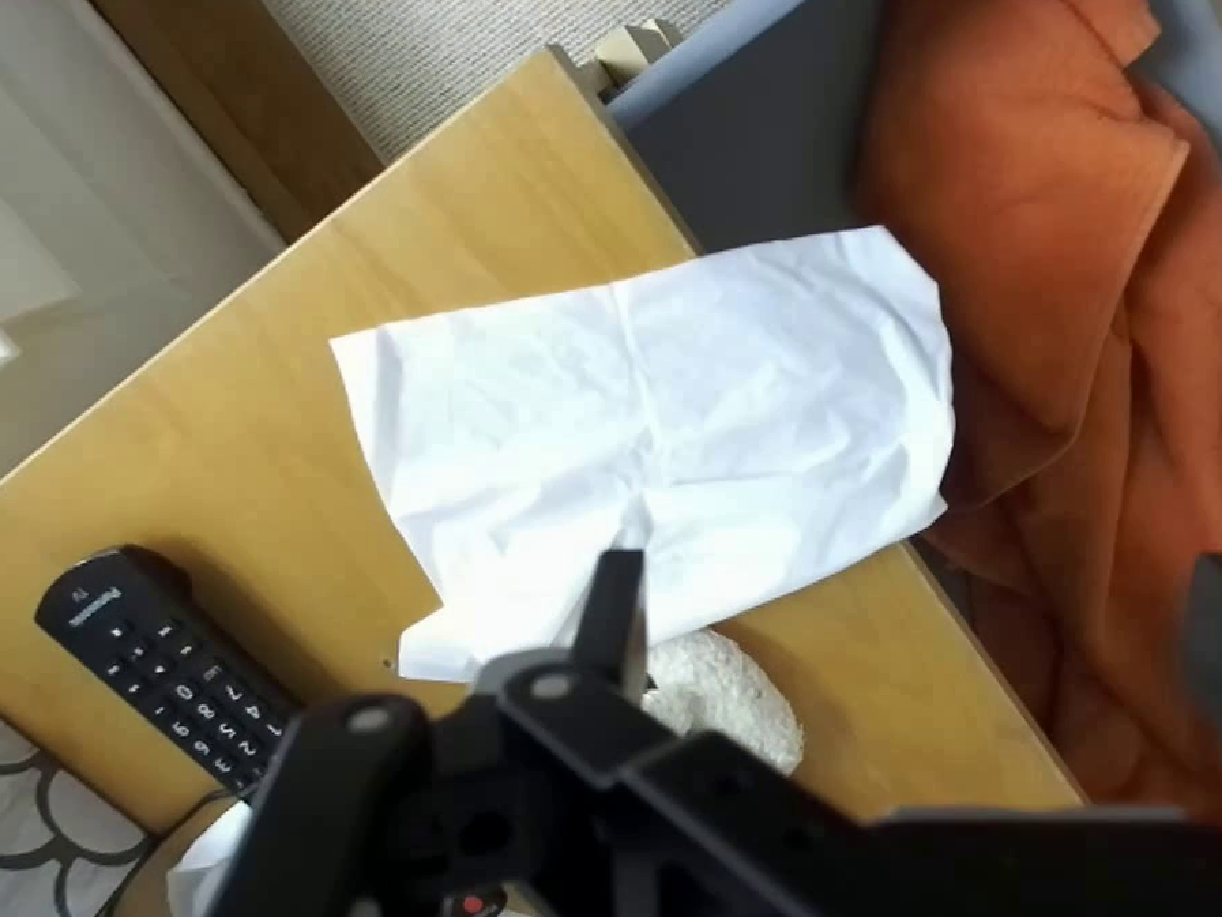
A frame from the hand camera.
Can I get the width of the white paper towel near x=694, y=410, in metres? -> 0.123 m
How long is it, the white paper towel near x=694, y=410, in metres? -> 0.204 m
